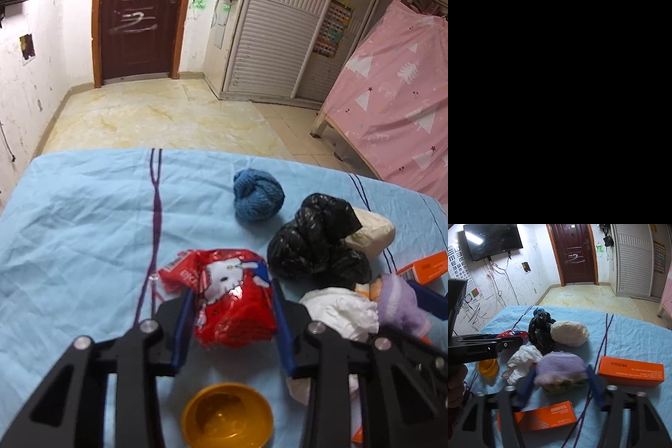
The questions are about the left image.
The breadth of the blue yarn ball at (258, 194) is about 3.5 cm.
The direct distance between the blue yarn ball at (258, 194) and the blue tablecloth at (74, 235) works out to 12.6 cm.
